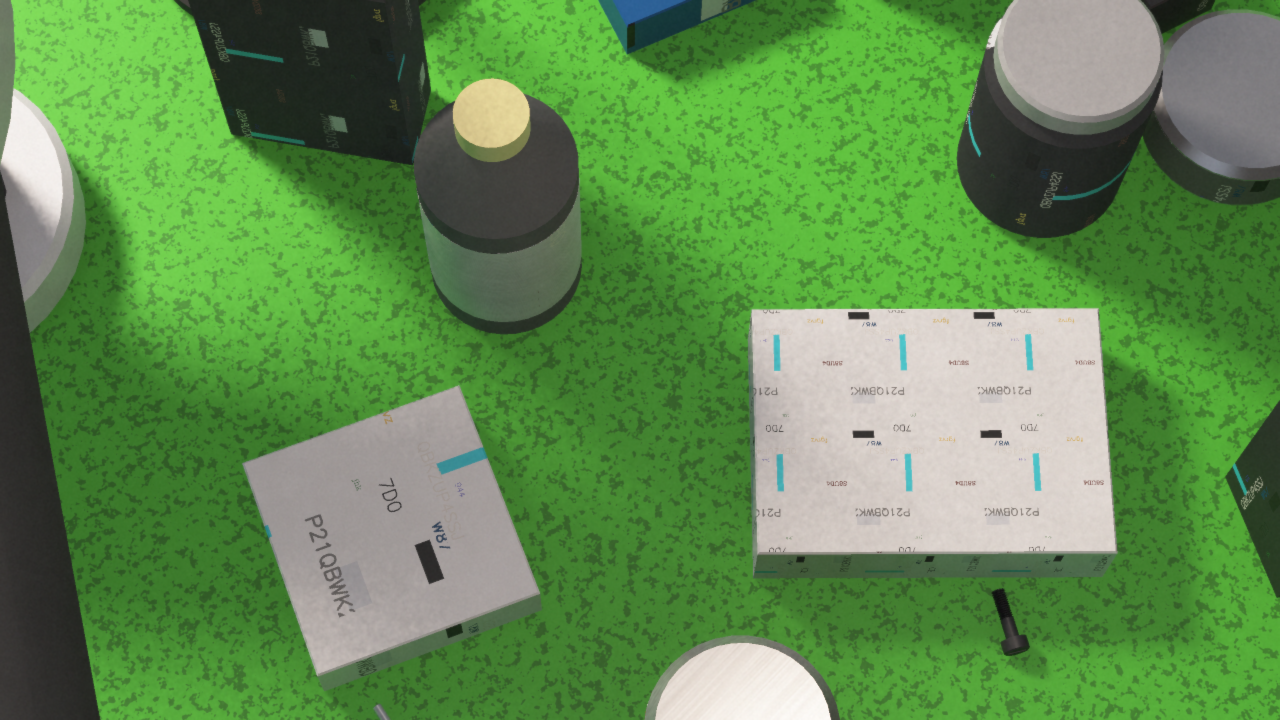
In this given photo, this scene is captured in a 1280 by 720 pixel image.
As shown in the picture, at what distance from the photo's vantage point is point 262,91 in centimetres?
110.7

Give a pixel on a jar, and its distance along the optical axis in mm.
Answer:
(1059, 112), 1033 mm

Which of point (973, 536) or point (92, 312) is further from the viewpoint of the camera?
point (92, 312)

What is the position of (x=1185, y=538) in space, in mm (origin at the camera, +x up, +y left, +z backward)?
(-77, -234, -1092)

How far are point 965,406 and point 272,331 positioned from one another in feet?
1.00

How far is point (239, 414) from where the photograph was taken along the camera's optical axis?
3.635 ft

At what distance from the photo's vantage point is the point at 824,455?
3.493 ft

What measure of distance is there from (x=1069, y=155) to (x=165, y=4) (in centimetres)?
42.4

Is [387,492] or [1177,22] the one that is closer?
[387,492]

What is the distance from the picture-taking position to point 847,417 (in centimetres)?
107.1

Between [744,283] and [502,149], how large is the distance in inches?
7.05

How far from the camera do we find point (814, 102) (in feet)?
3.82

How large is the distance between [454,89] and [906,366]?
250mm

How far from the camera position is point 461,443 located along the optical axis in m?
1.07

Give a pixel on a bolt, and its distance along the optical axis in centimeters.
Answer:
(1009,626), 106.8 centimeters

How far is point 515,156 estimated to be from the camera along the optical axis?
100.6cm

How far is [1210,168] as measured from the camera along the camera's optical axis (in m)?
1.12

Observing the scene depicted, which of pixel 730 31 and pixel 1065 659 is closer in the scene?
pixel 1065 659

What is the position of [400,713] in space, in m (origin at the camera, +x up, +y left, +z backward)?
(-0.147, 0.100, -1.061)
